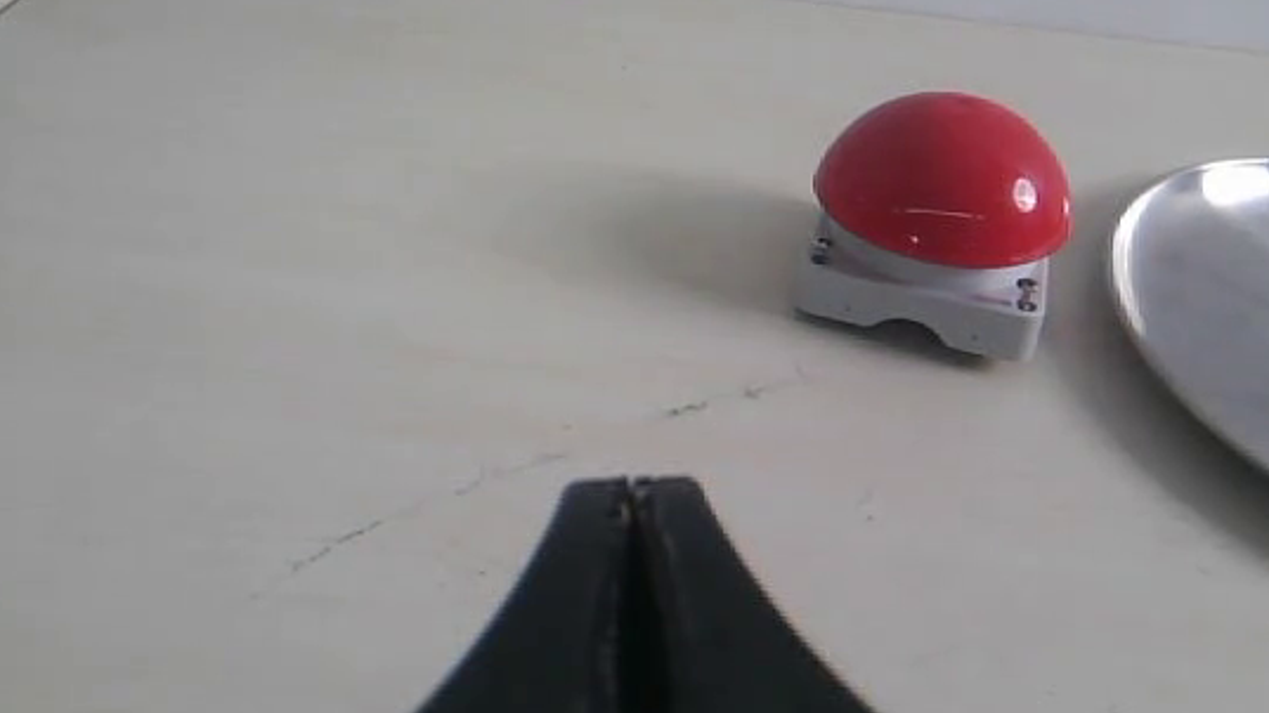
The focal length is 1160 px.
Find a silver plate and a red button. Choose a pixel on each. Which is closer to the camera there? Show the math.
Silver plate: pixel (1244, 260), depth ≈ 46.5 cm
Red button: pixel (944, 178), depth ≈ 34.5 cm
Comparison: 34.5 < 46.5
Closer to the camera: red button
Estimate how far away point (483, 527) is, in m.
0.331
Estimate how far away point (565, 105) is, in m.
0.541
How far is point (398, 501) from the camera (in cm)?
33.6
